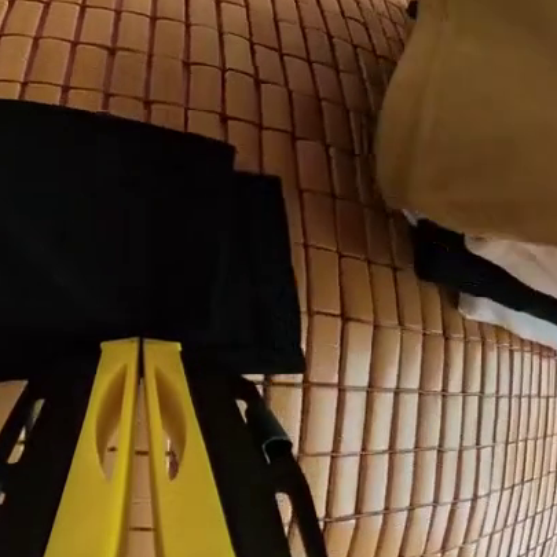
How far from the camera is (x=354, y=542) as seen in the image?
186mm

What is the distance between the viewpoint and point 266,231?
7.63 inches

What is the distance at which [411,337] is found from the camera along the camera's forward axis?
0.752 feet

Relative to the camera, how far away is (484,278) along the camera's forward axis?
0.21 meters

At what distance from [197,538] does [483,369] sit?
0.26 meters

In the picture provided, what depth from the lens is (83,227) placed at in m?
0.15

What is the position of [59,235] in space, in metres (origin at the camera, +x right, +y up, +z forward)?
(-0.090, 0.021, 0.144)

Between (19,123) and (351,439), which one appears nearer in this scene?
(19,123)

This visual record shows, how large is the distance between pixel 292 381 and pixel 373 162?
155mm

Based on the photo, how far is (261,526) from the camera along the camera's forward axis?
6.2cm

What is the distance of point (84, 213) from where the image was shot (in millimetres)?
152

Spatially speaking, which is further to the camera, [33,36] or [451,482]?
[451,482]

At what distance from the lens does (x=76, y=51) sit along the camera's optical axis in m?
0.17

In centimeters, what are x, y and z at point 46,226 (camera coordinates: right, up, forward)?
(-9.5, 2.5, 14.2)

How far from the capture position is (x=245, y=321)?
17.8 cm

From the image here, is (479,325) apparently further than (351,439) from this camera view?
Yes

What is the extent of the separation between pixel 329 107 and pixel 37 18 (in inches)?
7.16

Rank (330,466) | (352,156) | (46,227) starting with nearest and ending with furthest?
(46,227)
(330,466)
(352,156)

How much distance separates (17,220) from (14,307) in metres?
0.04

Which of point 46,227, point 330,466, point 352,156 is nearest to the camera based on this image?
point 46,227

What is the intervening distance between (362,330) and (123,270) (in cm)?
12.8

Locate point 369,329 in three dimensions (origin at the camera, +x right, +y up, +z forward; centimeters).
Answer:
(5.0, -2.6, 21.4)

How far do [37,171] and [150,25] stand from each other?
12.5 centimetres
